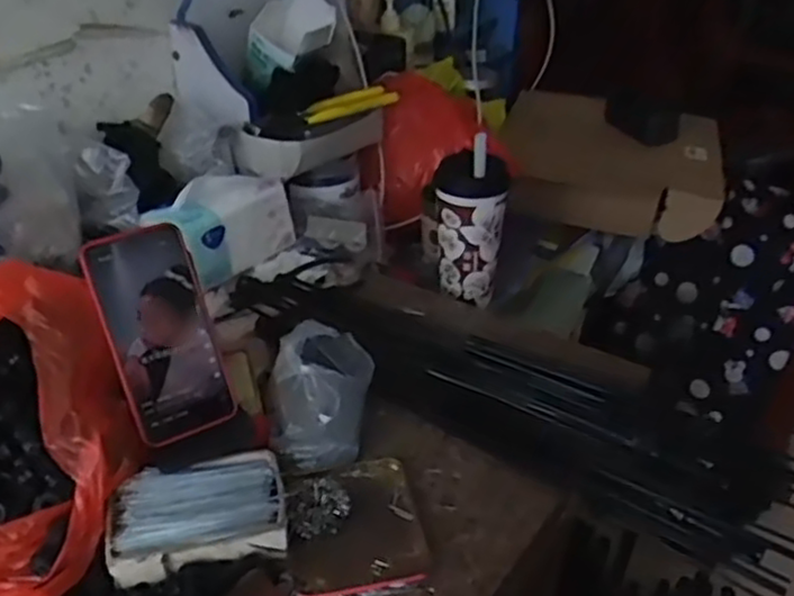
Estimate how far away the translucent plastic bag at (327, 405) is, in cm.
66.8
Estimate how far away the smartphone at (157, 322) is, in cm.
58.6
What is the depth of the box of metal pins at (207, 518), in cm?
57.2
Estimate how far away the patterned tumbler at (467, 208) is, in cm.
90.5
